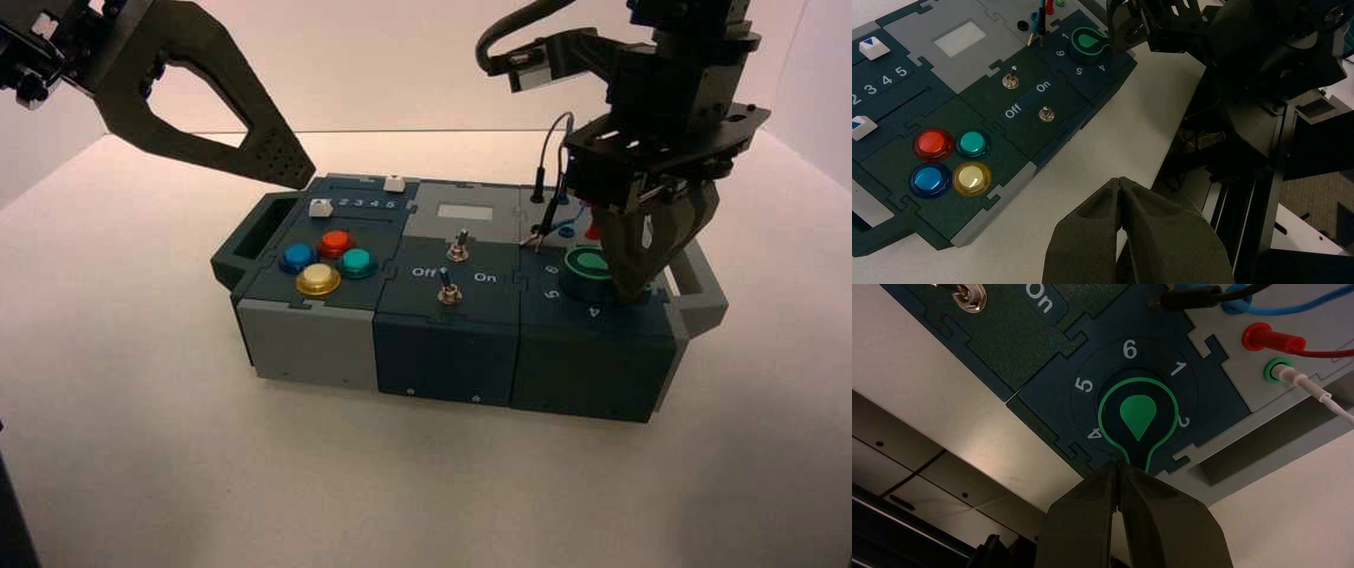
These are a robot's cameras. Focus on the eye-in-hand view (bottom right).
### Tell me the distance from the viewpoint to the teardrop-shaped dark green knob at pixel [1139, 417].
~12.9 centimeters

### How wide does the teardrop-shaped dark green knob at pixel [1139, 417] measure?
~4.1 centimeters

